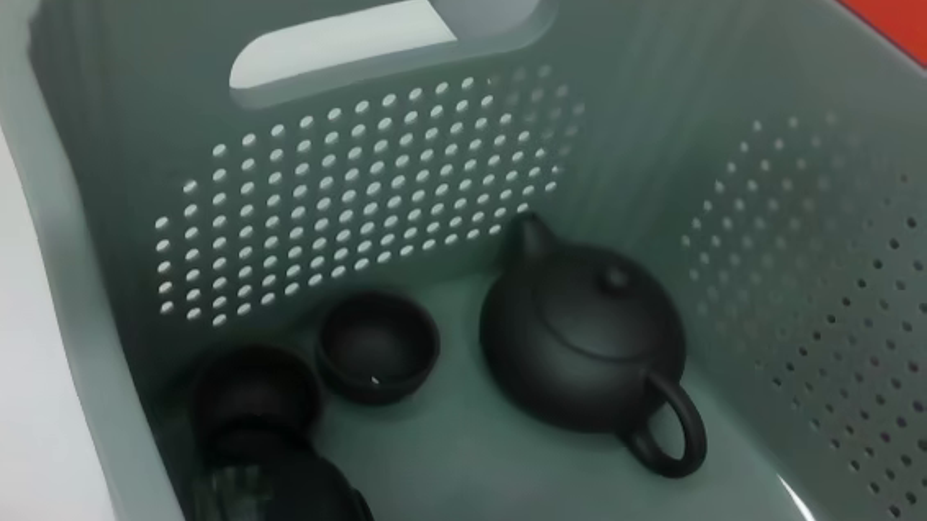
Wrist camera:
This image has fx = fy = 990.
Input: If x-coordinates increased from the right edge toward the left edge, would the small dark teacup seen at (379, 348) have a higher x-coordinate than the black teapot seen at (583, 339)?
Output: yes
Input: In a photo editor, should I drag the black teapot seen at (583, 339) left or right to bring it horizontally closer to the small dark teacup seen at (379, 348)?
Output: left
